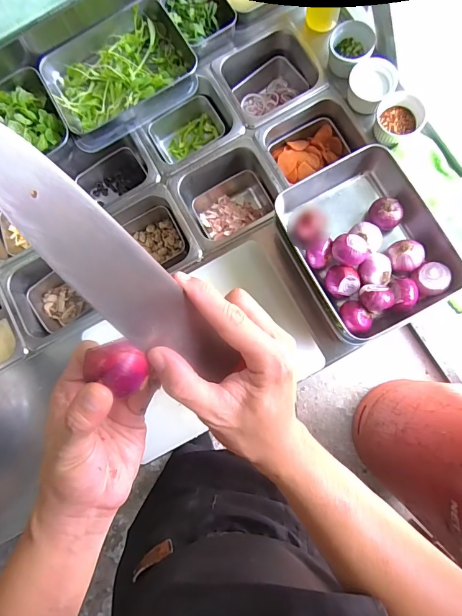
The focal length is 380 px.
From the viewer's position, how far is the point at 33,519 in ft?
0.91

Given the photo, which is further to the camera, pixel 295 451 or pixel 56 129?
pixel 56 129

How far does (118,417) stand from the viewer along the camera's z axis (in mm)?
309

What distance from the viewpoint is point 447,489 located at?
63.5cm

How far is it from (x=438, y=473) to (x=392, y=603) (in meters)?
0.46

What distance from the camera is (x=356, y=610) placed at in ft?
0.87

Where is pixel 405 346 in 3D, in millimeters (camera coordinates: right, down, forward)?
(636, 141, 1367)

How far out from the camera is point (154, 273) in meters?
0.22

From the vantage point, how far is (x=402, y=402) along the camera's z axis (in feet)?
3.28

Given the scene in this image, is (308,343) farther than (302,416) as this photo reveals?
No

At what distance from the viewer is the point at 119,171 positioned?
0.78 m

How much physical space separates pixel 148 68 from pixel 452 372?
1255 millimetres

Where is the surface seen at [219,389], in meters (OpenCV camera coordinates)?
(-0.008, 0.056, 0.260)

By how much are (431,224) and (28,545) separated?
606mm

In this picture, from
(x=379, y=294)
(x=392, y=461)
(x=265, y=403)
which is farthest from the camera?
(x=392, y=461)

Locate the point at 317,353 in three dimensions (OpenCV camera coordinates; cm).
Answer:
(13.8, 7.2, 60.1)

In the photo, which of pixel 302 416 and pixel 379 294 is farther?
pixel 302 416

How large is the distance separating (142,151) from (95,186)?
149 mm

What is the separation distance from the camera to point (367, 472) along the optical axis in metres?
1.29

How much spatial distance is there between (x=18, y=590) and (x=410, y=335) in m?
1.36

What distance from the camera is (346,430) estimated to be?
1325mm

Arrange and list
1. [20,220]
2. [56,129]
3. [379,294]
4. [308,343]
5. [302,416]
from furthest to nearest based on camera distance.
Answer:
[302,416] > [56,129] > [308,343] > [379,294] > [20,220]

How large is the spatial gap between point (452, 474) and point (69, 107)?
941 mm
